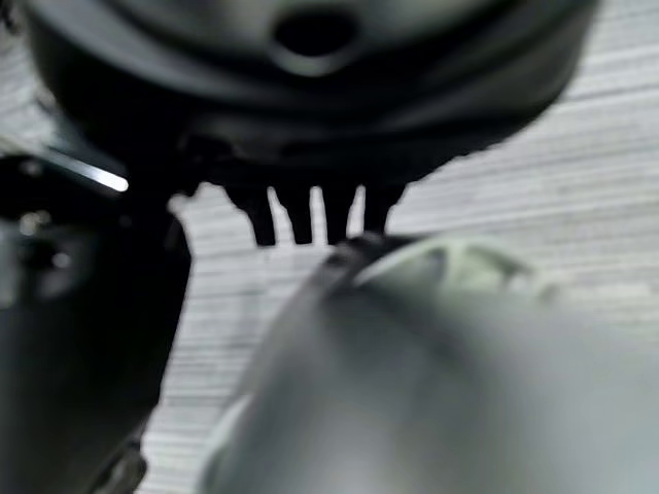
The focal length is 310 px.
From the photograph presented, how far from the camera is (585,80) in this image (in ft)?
2.023

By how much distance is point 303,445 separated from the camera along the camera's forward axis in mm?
105

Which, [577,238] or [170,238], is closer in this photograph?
[170,238]

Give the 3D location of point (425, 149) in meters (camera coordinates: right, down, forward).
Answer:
(0.019, -0.021, 0.061)

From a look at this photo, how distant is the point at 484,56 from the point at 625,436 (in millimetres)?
146

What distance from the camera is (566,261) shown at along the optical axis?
55.1 cm

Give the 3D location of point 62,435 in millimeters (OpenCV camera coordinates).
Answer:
(-54, 36, 63)

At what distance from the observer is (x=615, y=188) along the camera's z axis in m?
0.550

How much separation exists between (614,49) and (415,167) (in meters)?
0.868

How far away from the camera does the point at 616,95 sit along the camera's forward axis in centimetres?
58.7

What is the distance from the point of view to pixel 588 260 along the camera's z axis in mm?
540

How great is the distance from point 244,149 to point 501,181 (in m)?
0.678

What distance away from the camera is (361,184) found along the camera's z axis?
8.6cm

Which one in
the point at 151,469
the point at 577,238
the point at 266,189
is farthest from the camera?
the point at 151,469

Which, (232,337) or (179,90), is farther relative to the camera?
(232,337)

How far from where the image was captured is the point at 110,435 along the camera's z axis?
2.86 inches

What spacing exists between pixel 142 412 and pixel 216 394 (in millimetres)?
723

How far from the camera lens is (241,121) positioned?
5.5 centimetres

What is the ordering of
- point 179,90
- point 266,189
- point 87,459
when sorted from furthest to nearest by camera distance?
point 266,189 → point 87,459 → point 179,90

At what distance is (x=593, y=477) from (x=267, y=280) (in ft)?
2.240

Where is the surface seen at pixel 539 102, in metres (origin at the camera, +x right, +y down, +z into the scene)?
(0.036, -0.026, 0.052)

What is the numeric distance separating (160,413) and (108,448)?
83.2 cm
